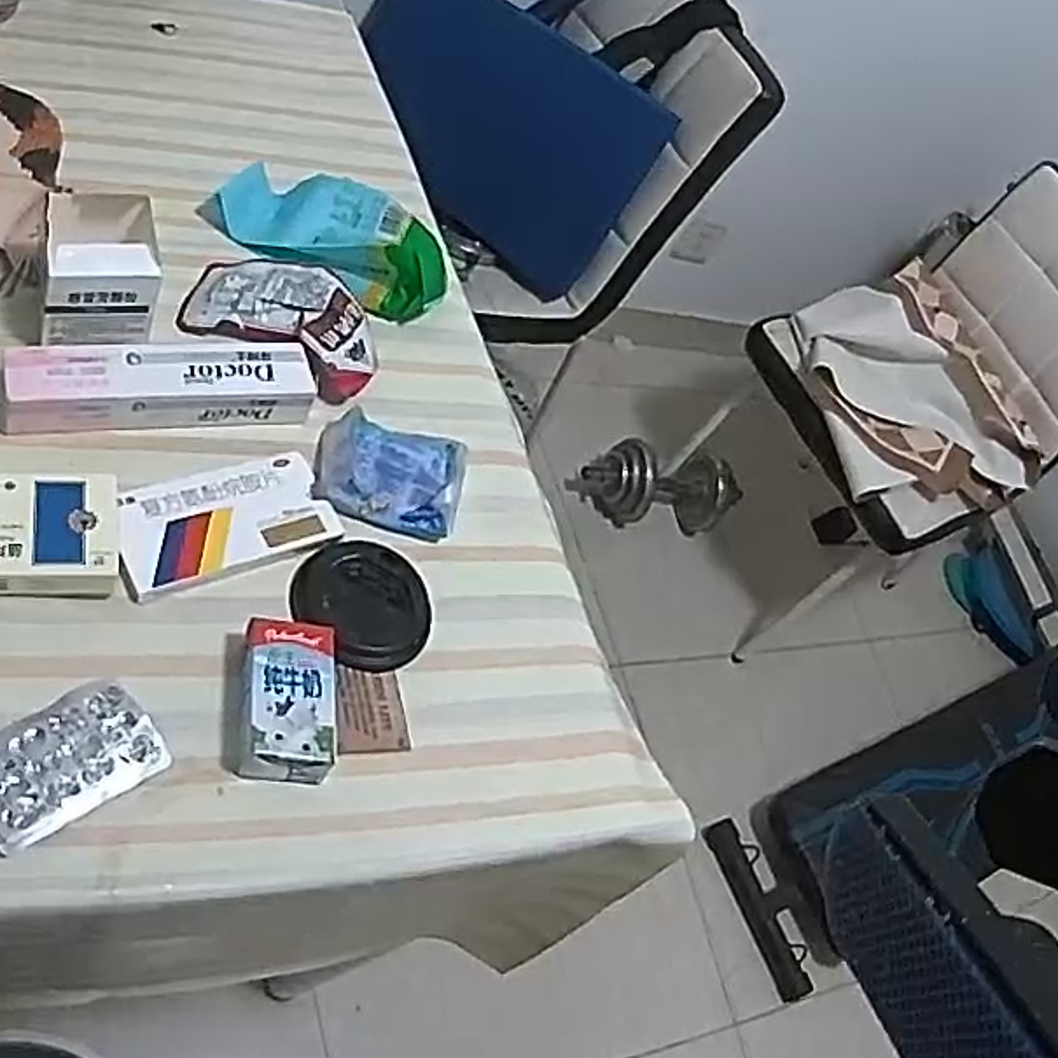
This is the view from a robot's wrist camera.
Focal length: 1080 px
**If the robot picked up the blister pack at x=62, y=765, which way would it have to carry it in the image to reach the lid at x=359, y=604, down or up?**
Up.

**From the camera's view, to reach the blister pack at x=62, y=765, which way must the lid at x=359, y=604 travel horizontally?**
Left.

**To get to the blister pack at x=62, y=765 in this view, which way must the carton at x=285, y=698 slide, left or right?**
Left.

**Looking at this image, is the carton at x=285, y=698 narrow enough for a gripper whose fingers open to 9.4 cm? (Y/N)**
Y.

